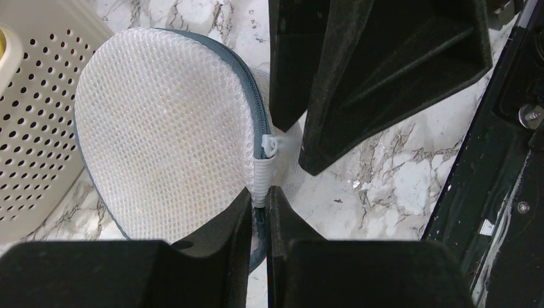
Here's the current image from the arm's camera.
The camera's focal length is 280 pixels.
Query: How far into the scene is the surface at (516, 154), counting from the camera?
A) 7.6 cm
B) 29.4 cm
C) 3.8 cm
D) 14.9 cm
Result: B
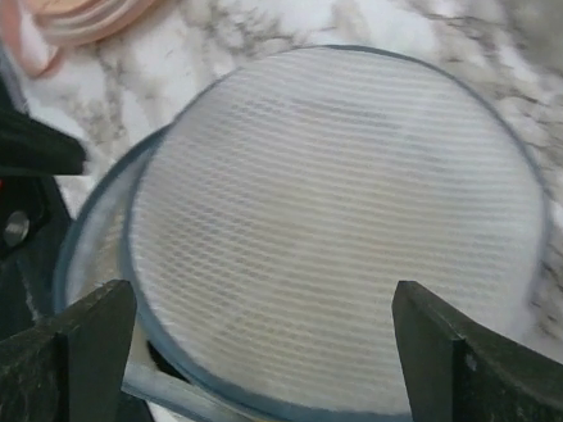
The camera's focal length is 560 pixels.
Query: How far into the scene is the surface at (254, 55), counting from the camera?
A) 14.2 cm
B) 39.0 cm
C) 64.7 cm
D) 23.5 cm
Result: B
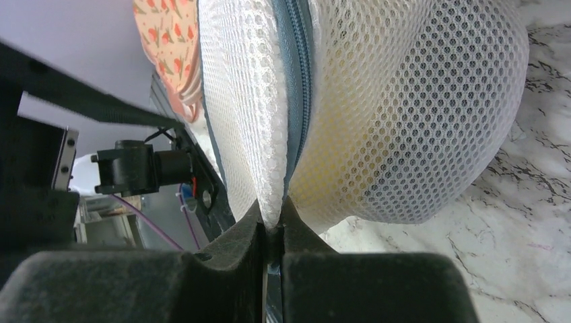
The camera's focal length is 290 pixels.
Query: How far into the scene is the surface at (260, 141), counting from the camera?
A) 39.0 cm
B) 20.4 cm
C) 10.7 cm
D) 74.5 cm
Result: C
